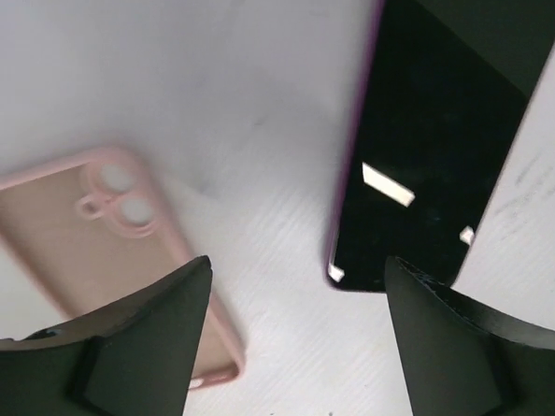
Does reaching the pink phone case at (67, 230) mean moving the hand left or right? Left.
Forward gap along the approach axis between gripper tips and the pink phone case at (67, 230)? 2.6 cm.
